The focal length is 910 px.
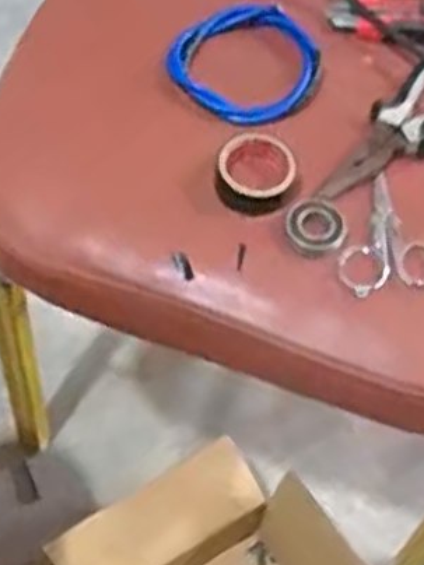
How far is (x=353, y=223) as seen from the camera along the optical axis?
1.724ft

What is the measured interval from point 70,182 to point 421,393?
0.238 meters

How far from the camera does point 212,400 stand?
95.5 centimetres

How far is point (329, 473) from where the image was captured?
0.924 metres

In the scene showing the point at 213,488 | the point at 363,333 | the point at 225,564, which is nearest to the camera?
the point at 363,333

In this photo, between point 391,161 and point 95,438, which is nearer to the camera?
point 391,161

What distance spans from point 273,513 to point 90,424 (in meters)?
0.210

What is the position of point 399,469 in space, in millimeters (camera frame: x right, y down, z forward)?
(193, 191, 915)

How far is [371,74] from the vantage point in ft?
1.923

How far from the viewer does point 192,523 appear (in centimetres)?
77.6

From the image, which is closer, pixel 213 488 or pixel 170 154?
pixel 170 154

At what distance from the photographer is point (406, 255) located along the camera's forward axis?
514mm

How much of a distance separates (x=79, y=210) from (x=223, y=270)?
9.4 cm

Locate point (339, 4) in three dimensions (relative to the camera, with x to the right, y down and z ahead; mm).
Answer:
(82, -177, 611)

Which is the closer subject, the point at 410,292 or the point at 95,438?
the point at 410,292

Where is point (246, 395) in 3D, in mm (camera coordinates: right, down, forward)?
(37, 118, 944)

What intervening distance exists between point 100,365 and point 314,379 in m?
0.508

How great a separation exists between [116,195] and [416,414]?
0.214 meters

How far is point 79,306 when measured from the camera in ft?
1.835

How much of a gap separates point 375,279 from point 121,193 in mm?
156

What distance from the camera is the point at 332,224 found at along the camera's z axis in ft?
1.702

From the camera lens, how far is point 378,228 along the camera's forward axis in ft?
1.721

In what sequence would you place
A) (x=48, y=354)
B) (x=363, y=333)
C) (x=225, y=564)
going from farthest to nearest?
(x=48, y=354) → (x=225, y=564) → (x=363, y=333)
